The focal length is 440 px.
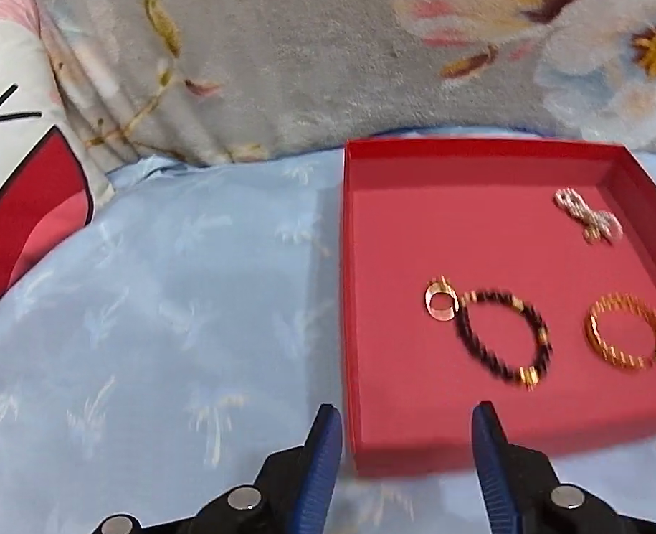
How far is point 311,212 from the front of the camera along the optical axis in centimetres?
36.4

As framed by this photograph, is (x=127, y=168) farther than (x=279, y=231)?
Yes

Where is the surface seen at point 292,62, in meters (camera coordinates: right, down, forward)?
(-0.039, -0.194, 0.388)

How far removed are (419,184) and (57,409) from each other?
1.066 feet

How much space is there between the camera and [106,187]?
1.410ft

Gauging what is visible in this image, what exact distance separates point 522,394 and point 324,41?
0.337m

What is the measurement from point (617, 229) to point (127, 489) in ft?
1.236

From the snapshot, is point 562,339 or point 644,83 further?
point 644,83

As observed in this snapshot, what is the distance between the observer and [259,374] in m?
0.256

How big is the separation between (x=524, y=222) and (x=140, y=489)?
0.323 m

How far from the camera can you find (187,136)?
1.498 ft

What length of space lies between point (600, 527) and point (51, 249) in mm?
434

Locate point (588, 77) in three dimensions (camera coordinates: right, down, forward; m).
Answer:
(0.247, -0.194, 0.350)

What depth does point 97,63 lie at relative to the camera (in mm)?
396

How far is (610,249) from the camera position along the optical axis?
29.2 cm

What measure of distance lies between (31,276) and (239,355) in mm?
235

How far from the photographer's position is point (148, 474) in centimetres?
20.9

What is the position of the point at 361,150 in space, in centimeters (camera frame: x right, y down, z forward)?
(2.4, -9.1, 33.6)

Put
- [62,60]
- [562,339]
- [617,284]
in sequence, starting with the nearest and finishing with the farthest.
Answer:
[562,339], [617,284], [62,60]

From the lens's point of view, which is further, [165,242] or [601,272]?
[165,242]

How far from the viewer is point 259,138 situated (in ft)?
1.492

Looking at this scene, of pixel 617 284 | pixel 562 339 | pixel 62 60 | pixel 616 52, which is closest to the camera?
pixel 562 339

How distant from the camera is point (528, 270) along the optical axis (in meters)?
0.285
